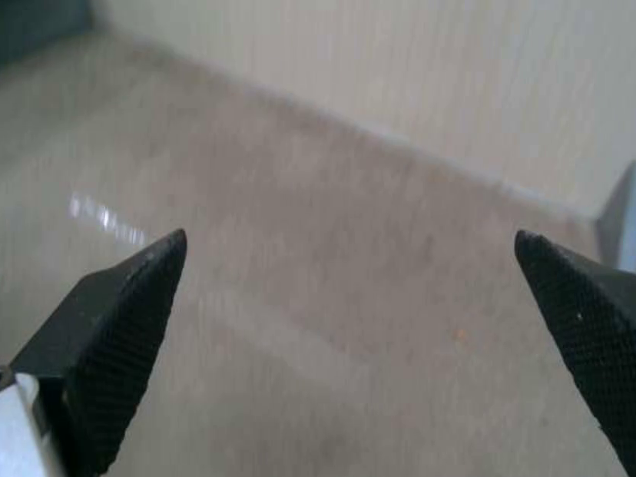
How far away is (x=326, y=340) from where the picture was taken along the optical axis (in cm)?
46.9

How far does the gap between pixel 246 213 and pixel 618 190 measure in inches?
25.09

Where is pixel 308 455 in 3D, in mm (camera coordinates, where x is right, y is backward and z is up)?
(-10, -382, -166)

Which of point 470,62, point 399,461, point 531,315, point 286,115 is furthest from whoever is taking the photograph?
point 286,115

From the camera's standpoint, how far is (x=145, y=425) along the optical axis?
38.4cm

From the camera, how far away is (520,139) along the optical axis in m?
0.68

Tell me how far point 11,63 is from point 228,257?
2.168 feet

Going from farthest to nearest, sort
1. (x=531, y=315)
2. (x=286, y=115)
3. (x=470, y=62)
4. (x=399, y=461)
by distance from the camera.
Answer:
(x=286, y=115) → (x=470, y=62) → (x=531, y=315) → (x=399, y=461)

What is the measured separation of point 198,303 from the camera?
0.48 metres

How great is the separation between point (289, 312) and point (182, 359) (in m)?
0.14

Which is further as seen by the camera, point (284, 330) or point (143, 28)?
point (143, 28)

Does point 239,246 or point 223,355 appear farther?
point 239,246

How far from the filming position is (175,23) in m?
0.88

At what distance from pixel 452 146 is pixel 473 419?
17.42 inches

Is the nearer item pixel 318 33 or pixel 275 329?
pixel 275 329

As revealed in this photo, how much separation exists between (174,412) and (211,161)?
36.6cm

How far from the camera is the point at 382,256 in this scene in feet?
1.87

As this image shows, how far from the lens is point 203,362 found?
431mm

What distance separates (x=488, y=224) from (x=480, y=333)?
20.1 cm

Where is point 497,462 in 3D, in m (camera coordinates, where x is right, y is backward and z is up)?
(0.192, -0.396, -0.180)

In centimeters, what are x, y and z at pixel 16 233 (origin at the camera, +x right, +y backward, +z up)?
(-42.2, -51.9, 0.5)

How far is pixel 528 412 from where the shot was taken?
0.43m

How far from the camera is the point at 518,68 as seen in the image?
24.51 inches
